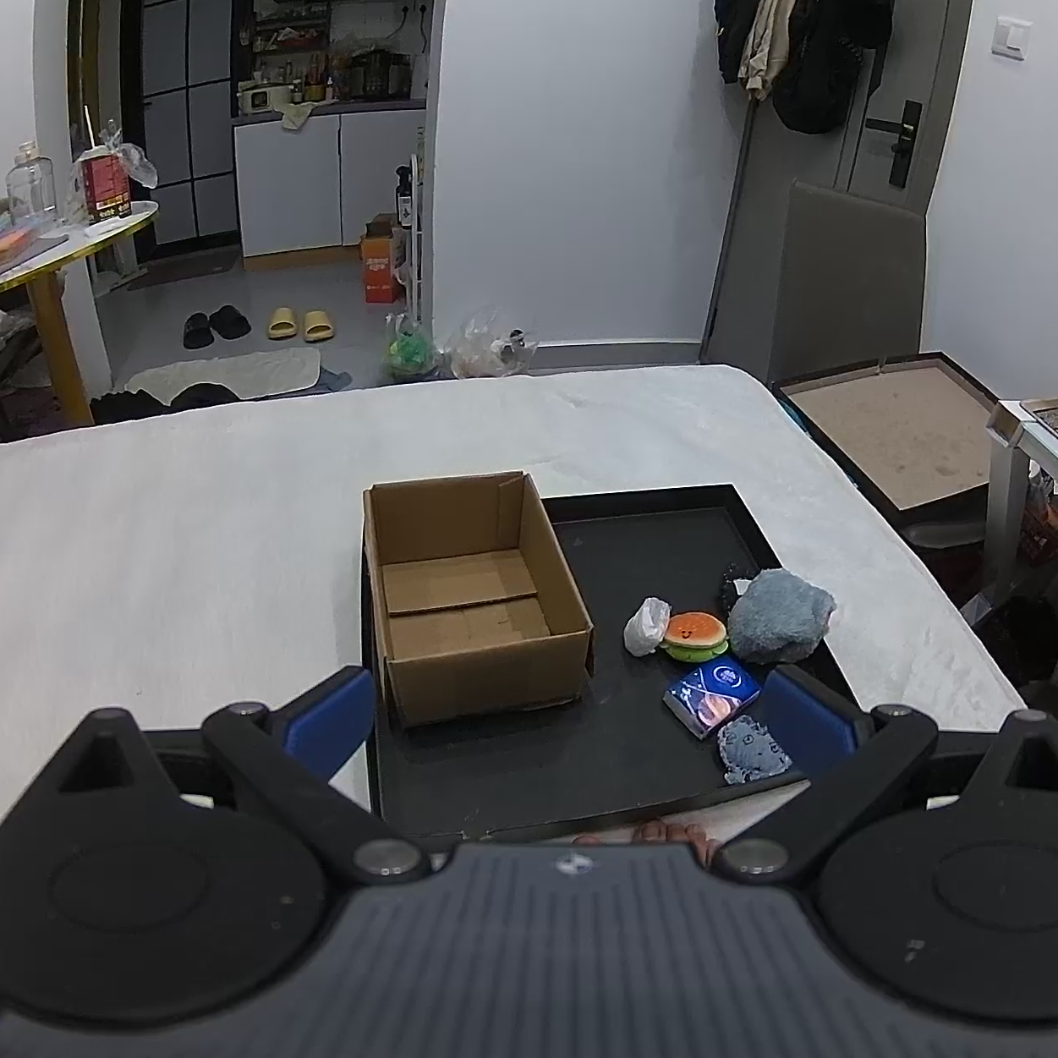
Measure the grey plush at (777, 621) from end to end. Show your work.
Real size ≈ 8.1 cm
Edge pixels: (757, 661), (800, 579)
Size in the image = sqrt((800 - 757)^2 + (661 - 579)^2) = 93 px
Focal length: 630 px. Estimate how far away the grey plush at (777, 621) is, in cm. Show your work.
Depth = focal length * real size / size in the image = 630 * 8.1 / 93 = 54.9 cm
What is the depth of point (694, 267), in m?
1.860
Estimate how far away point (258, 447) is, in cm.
76.3
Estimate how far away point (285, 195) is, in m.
2.322
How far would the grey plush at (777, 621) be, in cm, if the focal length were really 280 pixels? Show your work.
Depth = focal length * real size / size in the image = 280 * 8.1 / 93 = 24.4 cm
